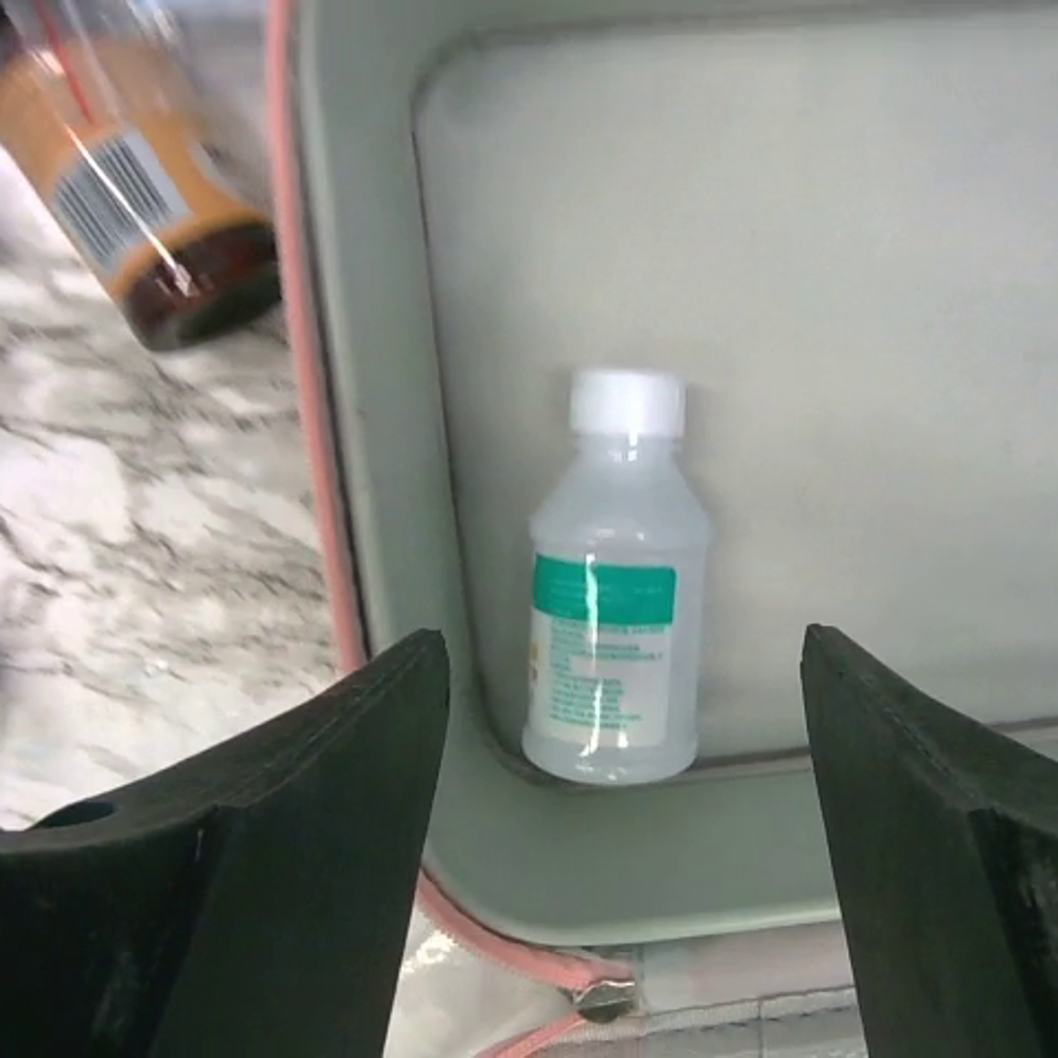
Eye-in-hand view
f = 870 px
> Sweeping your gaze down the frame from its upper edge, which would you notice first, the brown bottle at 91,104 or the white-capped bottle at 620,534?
The brown bottle
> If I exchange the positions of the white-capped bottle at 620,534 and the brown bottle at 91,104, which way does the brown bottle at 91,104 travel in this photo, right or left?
Right
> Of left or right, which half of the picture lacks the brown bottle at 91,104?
Right
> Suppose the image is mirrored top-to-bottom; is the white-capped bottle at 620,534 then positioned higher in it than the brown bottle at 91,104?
Yes
